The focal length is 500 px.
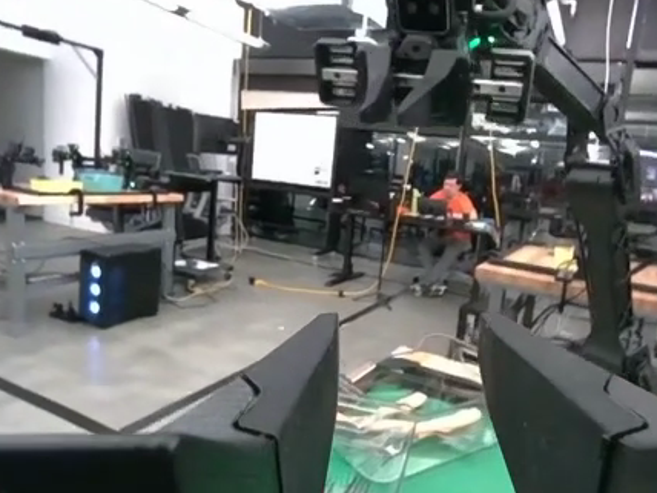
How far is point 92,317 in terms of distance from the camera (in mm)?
3194

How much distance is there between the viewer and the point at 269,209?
19.239ft

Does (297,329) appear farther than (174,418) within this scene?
Yes

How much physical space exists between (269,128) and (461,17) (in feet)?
17.214

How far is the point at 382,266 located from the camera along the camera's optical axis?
484.9cm

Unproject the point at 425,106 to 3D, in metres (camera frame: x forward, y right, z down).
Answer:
(0.372, 0.074, -0.105)

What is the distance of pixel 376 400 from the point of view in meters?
0.735

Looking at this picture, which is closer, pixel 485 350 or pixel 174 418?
pixel 485 350

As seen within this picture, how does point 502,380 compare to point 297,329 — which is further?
point 297,329

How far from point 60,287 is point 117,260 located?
1.821 feet

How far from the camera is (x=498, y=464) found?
2.034ft

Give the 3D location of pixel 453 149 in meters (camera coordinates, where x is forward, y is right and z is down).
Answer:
(4.609, 1.178, -0.908)

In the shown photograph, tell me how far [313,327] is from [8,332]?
351.0 cm

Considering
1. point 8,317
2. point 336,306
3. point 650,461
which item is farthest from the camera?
point 336,306

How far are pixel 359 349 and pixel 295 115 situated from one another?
3077mm

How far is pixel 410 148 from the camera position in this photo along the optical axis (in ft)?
15.566

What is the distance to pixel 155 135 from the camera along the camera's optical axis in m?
3.900

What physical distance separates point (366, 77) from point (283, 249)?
5355mm

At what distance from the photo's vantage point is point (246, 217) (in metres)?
5.802

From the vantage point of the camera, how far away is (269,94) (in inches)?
211.18

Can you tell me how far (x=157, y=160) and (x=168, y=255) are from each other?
68.9 centimetres

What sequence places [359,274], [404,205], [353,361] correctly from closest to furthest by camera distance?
[353,361], [404,205], [359,274]

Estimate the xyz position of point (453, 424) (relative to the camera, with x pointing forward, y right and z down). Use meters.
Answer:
(0.666, 0.171, 0.243)
